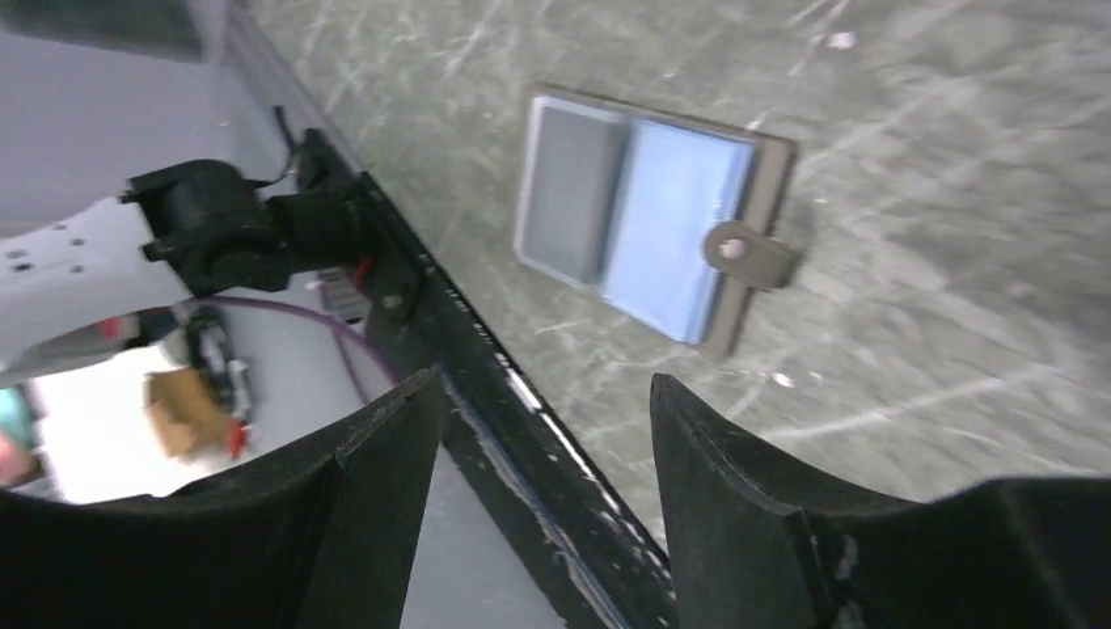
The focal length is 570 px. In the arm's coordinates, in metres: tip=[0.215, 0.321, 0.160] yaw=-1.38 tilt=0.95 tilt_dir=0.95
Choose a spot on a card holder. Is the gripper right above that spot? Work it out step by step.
Card holder: at (654, 186)
Where the gripper would land: (785, 296)
Offset right in the picture ≈ -0.061 m
Offset up in the picture ≈ 0.046 m
Picture right, in the arm's axes = (cos(yaw), sin(yaw)) = (cos(-1.38), sin(-1.38)) = (0.190, -0.982)
Picture up, in the arm's axes = (-sin(yaw), cos(yaw)) = (0.982, 0.190)
Move = offset right × picture right + offset up × picture up = -0.061 × (0.190, -0.982) + 0.046 × (0.982, 0.190) = (0.034, 0.069) m
Goal = tip + move = (0.215, 0.321) + (0.034, 0.069) = (0.249, 0.390) m
Distance to move = √(0.034² + 0.069²) = 0.077 m
Lined up (within 0.02 m)? 0.077 ≥ 0.02, so no
